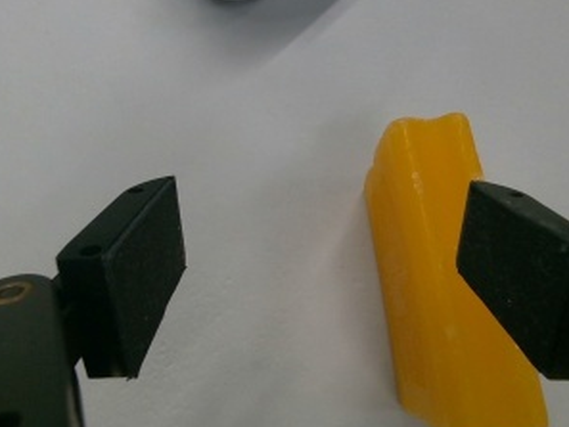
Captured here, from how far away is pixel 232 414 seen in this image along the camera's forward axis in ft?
0.595

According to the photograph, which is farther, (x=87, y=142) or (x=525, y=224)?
(x=87, y=142)

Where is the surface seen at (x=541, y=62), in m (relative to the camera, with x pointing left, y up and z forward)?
(-0.150, 0.088, 0.238)

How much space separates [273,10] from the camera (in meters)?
0.252

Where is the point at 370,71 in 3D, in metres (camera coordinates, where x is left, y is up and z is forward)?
(-0.049, 0.081, 0.237)

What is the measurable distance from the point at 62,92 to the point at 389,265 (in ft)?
0.655

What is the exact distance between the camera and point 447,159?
0.151 metres

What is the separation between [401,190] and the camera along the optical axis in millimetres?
154

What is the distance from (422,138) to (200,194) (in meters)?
0.114

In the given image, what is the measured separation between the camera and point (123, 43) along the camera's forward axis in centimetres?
24.5

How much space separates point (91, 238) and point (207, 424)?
5.30 inches

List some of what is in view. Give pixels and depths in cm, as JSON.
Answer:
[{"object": "bar", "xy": [437, 303], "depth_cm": 13.8}]

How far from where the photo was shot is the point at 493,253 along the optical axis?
3.65 inches

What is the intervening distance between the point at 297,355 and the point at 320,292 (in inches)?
1.21

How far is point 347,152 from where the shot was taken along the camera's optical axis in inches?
8.72

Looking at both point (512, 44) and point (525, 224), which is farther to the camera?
point (512, 44)

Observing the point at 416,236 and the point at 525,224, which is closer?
the point at 525,224

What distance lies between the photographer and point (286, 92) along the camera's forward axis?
0.234m
